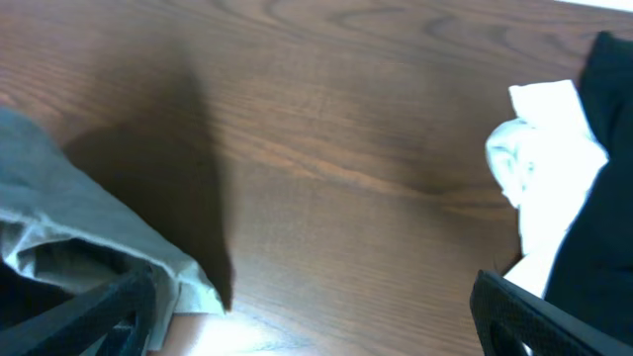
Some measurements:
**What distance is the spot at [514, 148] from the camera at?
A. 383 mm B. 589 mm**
A.

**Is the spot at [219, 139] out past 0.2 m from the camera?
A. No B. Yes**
B.

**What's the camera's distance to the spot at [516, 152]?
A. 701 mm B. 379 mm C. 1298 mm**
B.

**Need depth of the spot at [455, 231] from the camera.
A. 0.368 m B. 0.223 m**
A.

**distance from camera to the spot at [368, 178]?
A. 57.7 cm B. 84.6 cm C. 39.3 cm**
C.

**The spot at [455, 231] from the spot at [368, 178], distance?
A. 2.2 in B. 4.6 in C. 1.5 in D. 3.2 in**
B.

